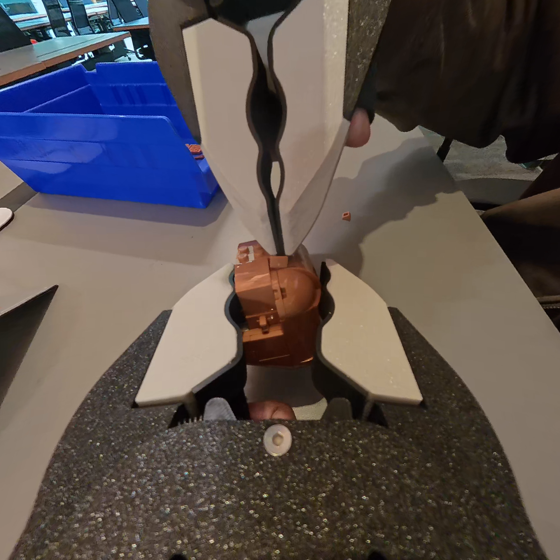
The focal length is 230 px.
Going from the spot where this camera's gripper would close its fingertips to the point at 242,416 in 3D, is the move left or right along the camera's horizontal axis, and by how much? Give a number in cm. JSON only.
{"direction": "left", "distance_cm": 1.8}

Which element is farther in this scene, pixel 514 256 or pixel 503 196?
pixel 503 196

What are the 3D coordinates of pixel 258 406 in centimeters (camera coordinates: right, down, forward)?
(-1.0, 5.9, 11.0)

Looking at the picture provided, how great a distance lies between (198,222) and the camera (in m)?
0.274

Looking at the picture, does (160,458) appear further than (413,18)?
No

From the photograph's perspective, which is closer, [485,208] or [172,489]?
[172,489]

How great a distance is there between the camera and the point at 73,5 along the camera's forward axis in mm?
3675

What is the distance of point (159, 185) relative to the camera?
0.270m

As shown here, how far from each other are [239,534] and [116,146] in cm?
30.8

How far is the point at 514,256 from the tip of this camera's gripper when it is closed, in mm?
240

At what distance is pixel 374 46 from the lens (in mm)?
79

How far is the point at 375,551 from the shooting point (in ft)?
0.121

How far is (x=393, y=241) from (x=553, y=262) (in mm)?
120

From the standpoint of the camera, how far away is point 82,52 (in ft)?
5.776

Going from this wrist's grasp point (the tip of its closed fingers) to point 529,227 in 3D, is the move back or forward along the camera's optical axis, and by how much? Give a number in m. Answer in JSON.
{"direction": "forward", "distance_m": 0.068}

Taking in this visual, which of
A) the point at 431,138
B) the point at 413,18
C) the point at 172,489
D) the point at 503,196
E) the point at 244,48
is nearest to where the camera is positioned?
the point at 172,489

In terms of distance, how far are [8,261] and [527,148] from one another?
0.564m

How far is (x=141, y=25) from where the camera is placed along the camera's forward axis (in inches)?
107.66

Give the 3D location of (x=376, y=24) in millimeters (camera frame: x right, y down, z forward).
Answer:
(32, -85, 78)

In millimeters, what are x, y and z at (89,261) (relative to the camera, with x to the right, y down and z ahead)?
(-198, -20, 244)

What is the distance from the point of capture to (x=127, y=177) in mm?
270

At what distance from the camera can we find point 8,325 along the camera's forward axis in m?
0.201

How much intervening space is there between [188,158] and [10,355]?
0.722ft

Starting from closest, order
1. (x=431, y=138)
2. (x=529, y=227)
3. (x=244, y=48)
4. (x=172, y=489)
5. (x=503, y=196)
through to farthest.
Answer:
1. (x=172, y=489)
2. (x=244, y=48)
3. (x=529, y=227)
4. (x=503, y=196)
5. (x=431, y=138)

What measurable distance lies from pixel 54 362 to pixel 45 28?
21.332ft

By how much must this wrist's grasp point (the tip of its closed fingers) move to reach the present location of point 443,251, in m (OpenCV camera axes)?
(0.157, -0.018, 0.080)
